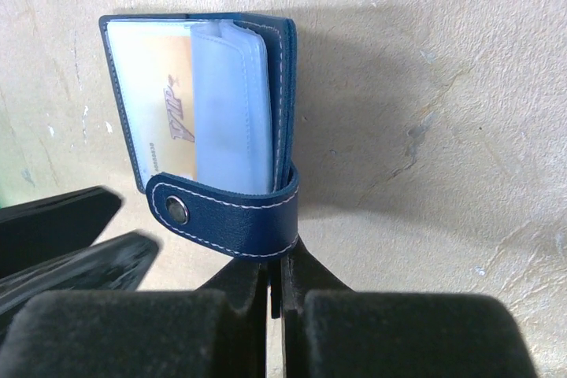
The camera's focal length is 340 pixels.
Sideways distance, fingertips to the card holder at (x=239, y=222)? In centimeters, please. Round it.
left 1
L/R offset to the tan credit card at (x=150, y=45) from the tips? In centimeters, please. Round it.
left 6
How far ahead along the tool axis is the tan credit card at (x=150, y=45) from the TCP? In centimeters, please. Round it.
7
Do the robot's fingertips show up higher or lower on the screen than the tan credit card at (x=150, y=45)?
lower
